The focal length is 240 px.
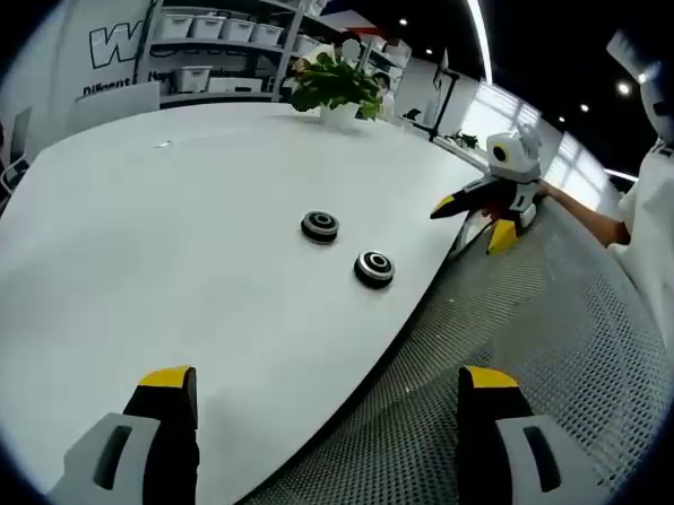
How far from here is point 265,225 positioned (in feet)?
0.892

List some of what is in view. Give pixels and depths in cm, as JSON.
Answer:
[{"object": "green plant", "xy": [333, 85], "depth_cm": 72.7}]

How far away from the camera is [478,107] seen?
13.222ft

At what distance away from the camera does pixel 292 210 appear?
31.0 centimetres

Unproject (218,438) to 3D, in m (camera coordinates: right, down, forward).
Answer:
(-0.073, 0.114, 0.100)

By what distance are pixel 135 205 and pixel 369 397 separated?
1.179ft

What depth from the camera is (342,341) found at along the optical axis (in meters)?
0.185

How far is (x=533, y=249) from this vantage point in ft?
0.661

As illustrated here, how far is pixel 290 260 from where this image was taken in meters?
0.239

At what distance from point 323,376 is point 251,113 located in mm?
974

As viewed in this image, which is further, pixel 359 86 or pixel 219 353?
pixel 359 86

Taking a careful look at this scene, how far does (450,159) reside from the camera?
1.251 metres

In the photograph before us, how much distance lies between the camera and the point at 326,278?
234 millimetres

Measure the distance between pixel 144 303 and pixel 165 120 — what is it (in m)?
0.797

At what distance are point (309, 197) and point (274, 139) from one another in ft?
1.020

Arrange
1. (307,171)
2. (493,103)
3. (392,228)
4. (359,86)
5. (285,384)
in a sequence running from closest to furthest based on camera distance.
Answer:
(285,384) < (392,228) < (307,171) < (359,86) < (493,103)

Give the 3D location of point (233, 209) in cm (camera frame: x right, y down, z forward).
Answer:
(-13.0, -5.5, 27.9)
